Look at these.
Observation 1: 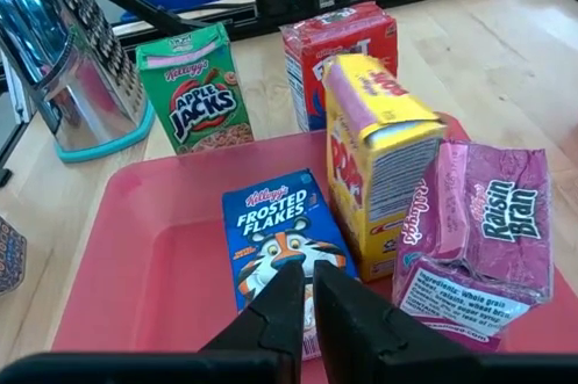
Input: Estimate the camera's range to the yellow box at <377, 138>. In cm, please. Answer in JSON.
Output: {"estimate_cm": 17.0}
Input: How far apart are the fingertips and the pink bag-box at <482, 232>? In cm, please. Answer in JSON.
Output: {"estimate_cm": 6.9}
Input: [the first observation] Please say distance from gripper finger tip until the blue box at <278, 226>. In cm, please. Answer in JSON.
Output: {"estimate_cm": 14.4}
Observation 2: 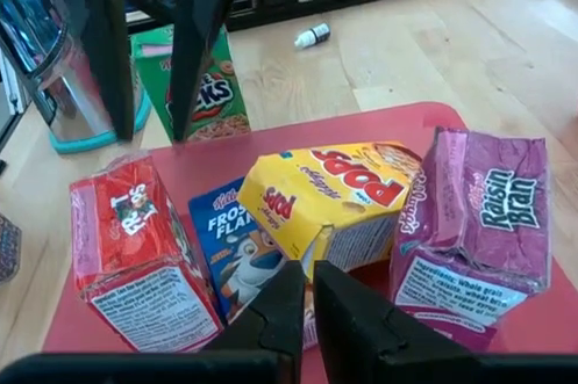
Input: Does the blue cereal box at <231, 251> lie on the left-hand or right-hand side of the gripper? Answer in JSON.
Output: {"estimate": "left"}
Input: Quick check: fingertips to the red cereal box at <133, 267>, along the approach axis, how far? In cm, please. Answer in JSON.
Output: {"estimate_cm": 3.0}
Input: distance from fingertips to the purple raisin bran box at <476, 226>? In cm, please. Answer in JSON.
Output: {"estimate_cm": 6.5}
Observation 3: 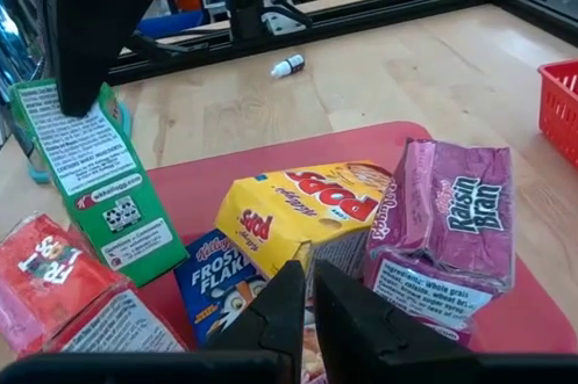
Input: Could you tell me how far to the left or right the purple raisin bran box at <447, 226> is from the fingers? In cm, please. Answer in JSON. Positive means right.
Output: {"right_cm": 5.2}
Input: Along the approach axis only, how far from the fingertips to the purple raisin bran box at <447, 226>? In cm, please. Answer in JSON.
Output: {"estimate_cm": 2.5}
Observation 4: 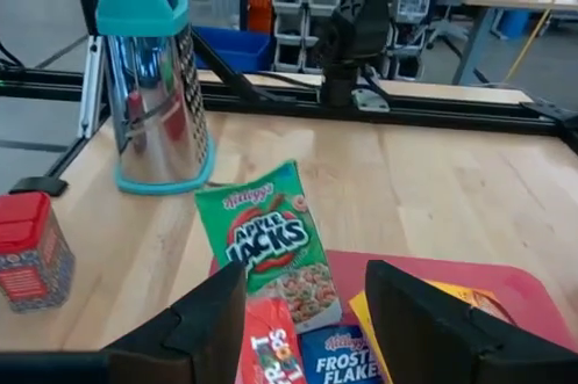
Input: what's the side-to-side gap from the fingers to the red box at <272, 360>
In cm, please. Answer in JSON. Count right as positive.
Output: {"right_cm": -0.8}
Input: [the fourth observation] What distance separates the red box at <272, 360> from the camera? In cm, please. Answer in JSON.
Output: {"estimate_cm": 17.2}
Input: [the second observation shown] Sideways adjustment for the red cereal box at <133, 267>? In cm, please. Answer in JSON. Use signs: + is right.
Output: {"right_cm": -6.2}
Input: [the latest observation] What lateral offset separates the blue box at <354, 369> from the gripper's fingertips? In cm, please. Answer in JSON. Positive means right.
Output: {"right_cm": 4.8}
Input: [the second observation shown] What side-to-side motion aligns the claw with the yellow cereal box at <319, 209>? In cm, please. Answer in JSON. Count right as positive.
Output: {"right_cm": 1.5}
